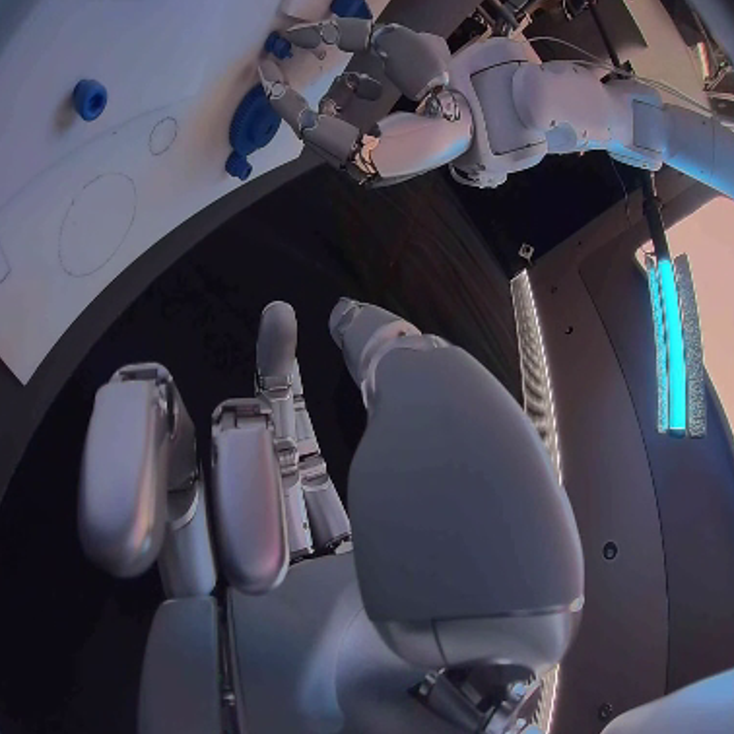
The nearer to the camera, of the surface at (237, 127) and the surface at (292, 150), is the surface at (237, 127).
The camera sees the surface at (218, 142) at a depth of 0.176 meters.
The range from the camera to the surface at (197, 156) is 0.164 meters.
